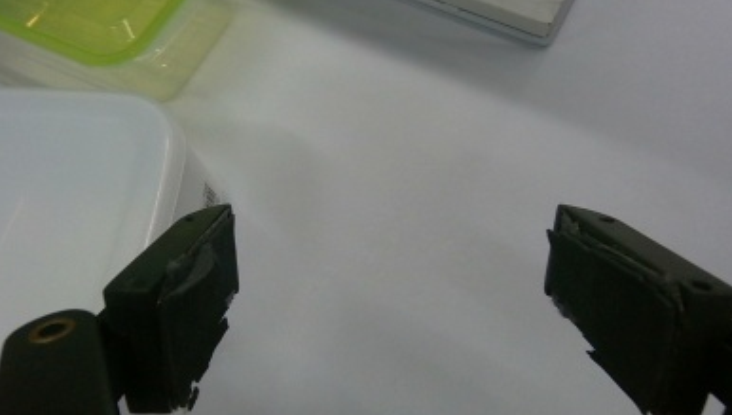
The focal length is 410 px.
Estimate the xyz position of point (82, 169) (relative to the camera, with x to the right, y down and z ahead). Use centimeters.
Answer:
(-10.5, -1.4, 14.9)

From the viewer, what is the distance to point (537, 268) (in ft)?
0.62

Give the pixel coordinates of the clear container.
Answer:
(48, 213)

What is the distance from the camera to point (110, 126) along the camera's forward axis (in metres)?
0.15

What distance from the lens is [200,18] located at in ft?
0.84

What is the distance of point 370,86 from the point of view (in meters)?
0.23

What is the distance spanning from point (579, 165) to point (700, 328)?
6.18 inches

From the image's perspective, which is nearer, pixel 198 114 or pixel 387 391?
pixel 387 391

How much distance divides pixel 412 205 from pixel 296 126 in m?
0.08

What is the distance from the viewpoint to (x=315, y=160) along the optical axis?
21.5 cm

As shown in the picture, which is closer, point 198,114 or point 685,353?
point 685,353

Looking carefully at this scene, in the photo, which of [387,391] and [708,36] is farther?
[708,36]

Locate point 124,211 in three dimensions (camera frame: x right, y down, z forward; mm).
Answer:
(-84, 1, 141)

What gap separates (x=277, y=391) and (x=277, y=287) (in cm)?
4.5

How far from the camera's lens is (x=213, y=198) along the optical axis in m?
0.18

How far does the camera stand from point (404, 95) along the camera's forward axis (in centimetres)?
22.6

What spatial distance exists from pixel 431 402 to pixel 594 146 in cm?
14.6

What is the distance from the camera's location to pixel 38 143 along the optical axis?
0.15 meters
